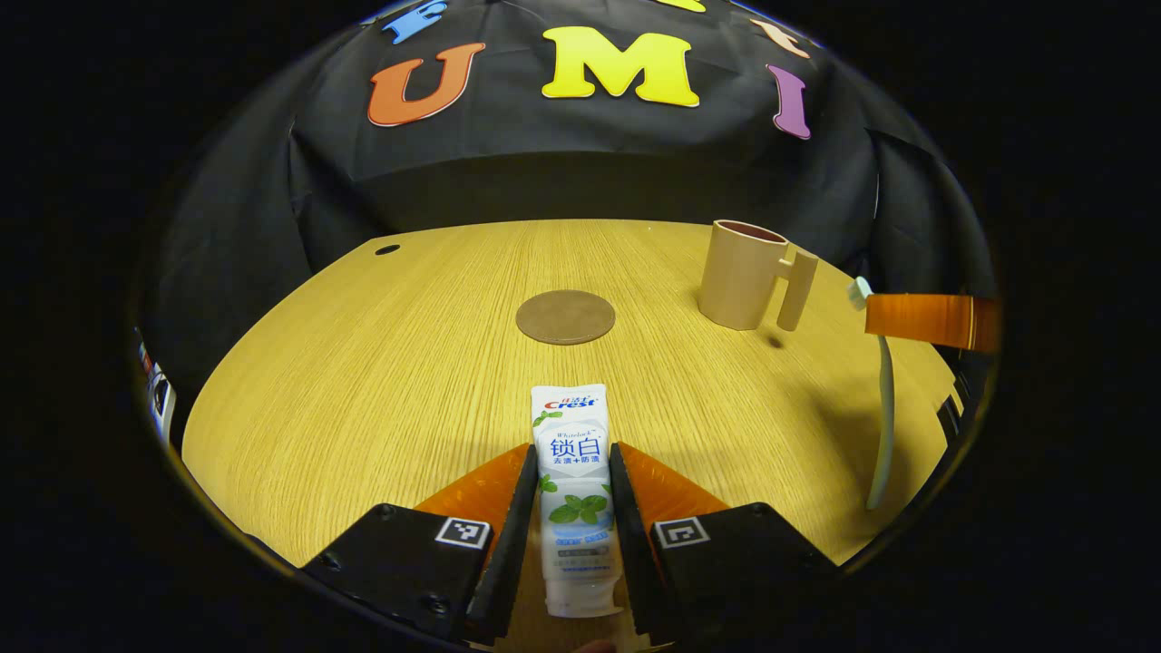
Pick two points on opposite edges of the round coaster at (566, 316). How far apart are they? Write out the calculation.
True size ~ 8.8 cm
Edges: (515, 317), (614, 317)
Size in pixels = 614 - 515 = 99 px
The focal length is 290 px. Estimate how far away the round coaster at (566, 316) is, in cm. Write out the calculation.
Distance from the camera = focal length * true size / size in pixels = 290 * 8.8 / 99 = 25.8 cm
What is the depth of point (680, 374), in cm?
20.1
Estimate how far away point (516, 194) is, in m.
0.516
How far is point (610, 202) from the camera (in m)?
0.549
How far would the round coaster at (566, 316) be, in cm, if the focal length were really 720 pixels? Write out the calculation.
Distance from the camera = focal length * true size / size in pixels = 720 * 8.8 / 99 = 64.0 cm
